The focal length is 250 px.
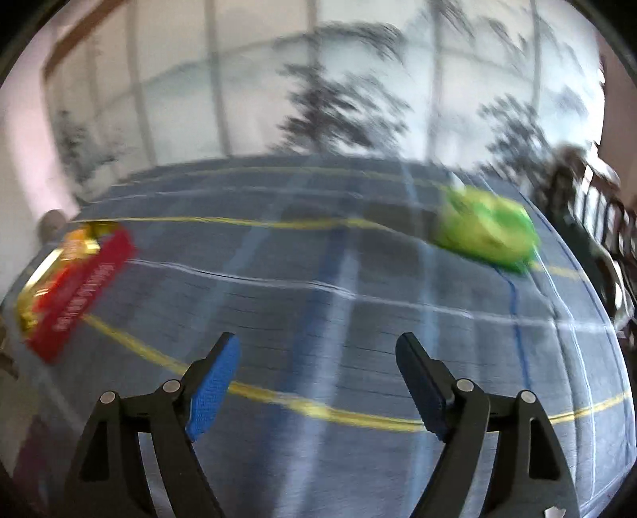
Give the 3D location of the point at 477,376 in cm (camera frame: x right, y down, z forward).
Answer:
(13.1, 8.7, 15.8)

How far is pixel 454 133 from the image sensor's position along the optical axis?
2.740 feet

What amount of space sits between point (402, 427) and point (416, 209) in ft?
1.013

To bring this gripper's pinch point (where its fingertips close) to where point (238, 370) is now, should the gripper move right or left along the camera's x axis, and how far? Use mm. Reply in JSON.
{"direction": "left", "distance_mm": 63}

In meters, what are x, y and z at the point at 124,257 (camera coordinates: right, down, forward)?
(-0.276, -0.019, 0.273)

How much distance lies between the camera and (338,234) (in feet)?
0.984

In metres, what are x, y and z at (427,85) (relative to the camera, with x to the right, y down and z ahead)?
(0.449, -0.755, 0.720)

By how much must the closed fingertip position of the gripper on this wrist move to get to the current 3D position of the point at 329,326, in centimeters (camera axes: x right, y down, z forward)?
(0.9, 1.1, 7.5)

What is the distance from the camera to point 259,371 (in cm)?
17.5

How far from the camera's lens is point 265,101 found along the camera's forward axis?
2.839 feet

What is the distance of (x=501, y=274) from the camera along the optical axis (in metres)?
0.234

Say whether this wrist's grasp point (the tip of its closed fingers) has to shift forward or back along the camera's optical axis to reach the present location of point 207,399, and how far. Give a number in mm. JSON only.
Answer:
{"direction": "back", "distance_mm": 58}

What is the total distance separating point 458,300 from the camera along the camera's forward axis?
215 millimetres

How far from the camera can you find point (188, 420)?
0.057 metres

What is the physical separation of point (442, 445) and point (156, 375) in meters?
0.233

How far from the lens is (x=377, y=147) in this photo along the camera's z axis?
945 millimetres

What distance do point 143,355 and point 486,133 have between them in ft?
4.243

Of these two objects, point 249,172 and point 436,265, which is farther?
point 249,172

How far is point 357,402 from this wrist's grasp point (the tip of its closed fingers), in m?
0.068

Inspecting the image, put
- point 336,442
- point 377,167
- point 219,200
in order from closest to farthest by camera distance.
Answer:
point 336,442 → point 219,200 → point 377,167

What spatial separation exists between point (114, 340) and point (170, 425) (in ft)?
0.732

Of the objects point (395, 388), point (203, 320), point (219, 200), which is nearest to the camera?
point (395, 388)

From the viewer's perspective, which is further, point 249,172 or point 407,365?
point 249,172

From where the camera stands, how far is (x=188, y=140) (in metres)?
1.026

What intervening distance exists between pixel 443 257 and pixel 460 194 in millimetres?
92

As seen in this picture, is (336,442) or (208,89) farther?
(208,89)

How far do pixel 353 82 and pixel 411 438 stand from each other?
106.3cm
